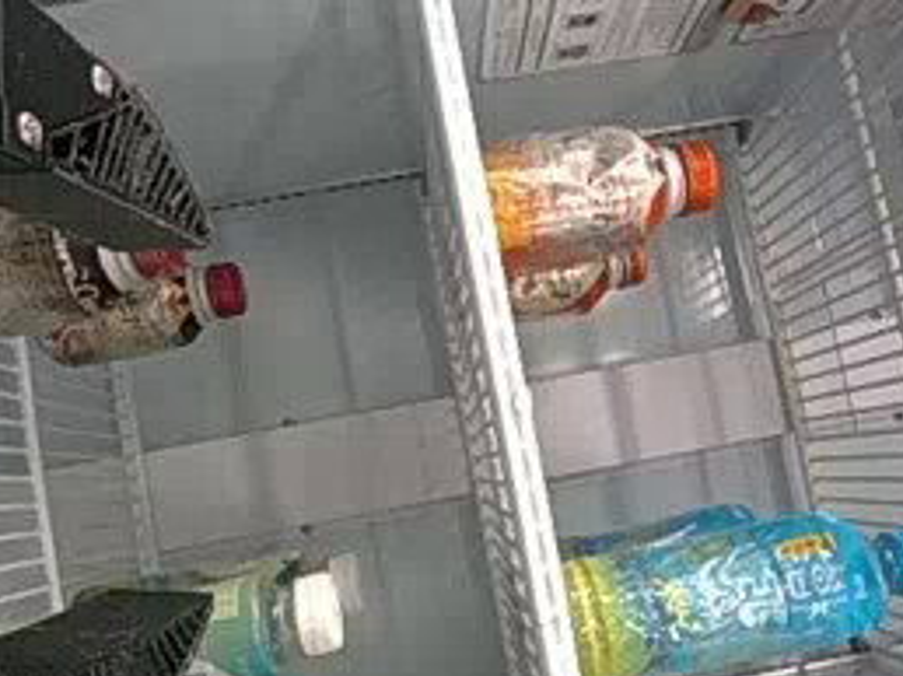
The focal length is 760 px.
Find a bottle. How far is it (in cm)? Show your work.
Pixel: (764, 590)
Endpoints: (747, 525), (773, 656)
Size in pixels = sqrt((773 - 747)**2 + (656 - 525)**2) = 134 px
Real size ~ 6.3 cm
Distance from the camera = focal length * real size / size in pixels = 760 * 6.3 / 134 = 35.7 cm
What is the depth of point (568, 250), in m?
0.391
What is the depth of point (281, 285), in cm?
66.1
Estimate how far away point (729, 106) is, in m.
0.625
